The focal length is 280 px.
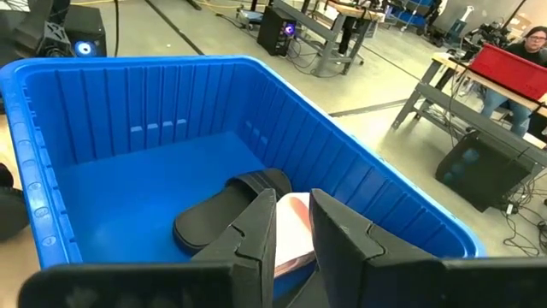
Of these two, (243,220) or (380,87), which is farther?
(380,87)

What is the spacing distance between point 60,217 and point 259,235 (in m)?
0.259

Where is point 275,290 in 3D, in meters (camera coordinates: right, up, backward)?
(0.005, -0.195, -0.395)

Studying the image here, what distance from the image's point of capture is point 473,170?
7.513 ft

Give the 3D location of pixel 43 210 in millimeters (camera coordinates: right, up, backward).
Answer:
(-199, -50, -240)

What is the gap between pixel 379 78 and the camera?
163.21 inches

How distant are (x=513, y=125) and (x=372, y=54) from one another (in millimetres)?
3084

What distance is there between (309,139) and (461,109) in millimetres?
2653

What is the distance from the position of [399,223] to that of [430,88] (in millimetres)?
2753

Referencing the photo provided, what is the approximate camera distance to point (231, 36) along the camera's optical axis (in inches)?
142.61

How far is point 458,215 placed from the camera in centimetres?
218.7

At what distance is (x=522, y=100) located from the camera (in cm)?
211.0

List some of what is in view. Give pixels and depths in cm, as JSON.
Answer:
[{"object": "person", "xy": [533, 38], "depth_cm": 227.0}]

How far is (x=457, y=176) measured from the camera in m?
2.390

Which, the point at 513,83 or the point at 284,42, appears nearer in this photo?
the point at 513,83

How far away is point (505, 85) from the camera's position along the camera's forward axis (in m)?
2.171

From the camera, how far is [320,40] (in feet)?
11.792

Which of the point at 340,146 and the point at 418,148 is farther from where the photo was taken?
the point at 418,148
